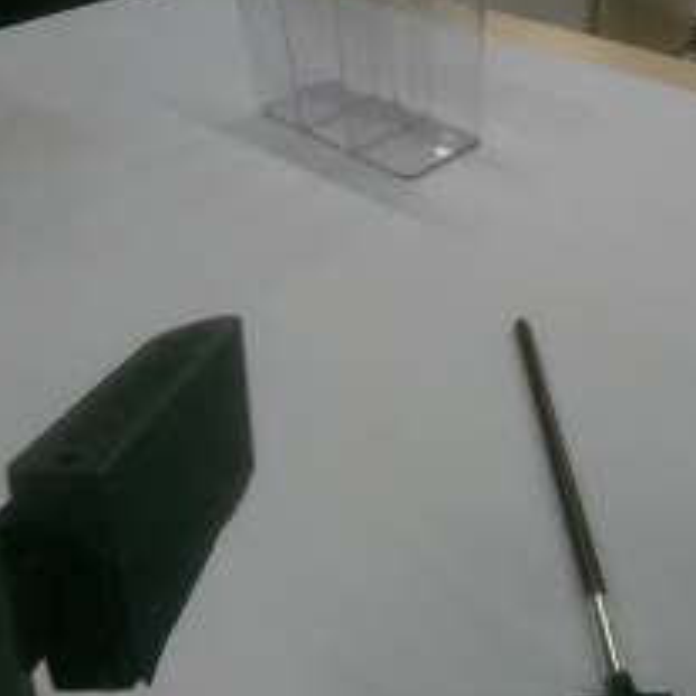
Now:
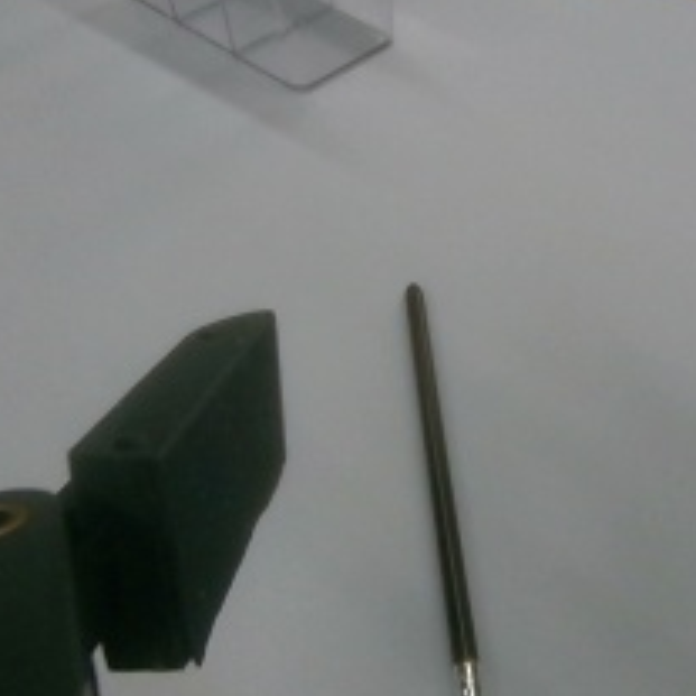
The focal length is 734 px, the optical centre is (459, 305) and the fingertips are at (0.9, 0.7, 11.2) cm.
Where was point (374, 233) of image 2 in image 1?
[481, 284]
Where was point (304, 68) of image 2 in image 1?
[410, 162]
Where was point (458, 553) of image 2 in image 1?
[583, 521]
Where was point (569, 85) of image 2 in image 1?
[639, 172]
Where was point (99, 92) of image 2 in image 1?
[241, 183]
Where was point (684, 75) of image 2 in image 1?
out of view
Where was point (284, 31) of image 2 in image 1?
[392, 135]
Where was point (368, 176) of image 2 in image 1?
[471, 242]
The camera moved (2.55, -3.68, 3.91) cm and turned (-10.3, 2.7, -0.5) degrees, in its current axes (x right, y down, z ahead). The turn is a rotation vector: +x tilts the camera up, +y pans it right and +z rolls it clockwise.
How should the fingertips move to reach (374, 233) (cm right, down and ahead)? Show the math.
Same point in image 1: (481, 284)
Lens distortion: small
Without the rotation = (481, 284) rotated by (10.3, -2.7, 0.5) degrees = (447, 150)
Parallax in y = 150 - 233 = -83 px
Pixels from centre = 150 - 305 = -155 px
Depth = (focal length * move down - pixels from centre * move ahead) / parallax = (734 * (-3.68) - (-155) * 3.91) / (-83) = (-2701.12 - (-606.05)) / (-83) = -2095.07 / (-83) = 25.2 cm
Right of the camera = (x - centre x) * depth / focal length = (374 - 459) * 25.2 / 734 = -2.9 cm
Down from the camera = (y - centre y) * depth / focal length = (233 - 305) * 25.2 / 734 = -2.5 cm
Offset = (right, down, depth) - fingertips = (-2.9, -2.5, 25.2) - (0.9, 0.7, 11.2) = (-3.8, -3.2, 14.0) cm
Is that point where the fingertips would close? no
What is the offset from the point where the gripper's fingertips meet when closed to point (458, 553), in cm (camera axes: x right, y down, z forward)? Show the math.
Same point in image 1: (583, 521)
Lens distortion: small
Without the rotation = (583, 521) rotated by (10.3, -2.7, 0.5) degrees = (543, 383)
Parallax in y = 383 - 553 = -170 px
Pixels from centre = 383 - 305 = 78 px
Depth = (focal length * move down - pixels from centre * move ahead) / parallax = (734 * (-3.68) - 78 * 3.91) / (-170) = (-2701.12 - 304.98) / (-170) = -3006.1 / (-170) = 17.7 cm
Right of the camera = (x - centre x) * depth / focal length = (458 - 459) * 17.7 / 734 = 0.0 cm
Down from the camera = (y - centre y) * depth / focal length = (553 - 305) * 17.7 / 734 = 6.0 cm
Offset = (right, down, depth) - fingertips = (0.0, 6.0, 17.7) - (0.9, 0.7, 11.2) = (-0.9, 5.3, 6.5) cm
Is that point where the fingertips would close? no
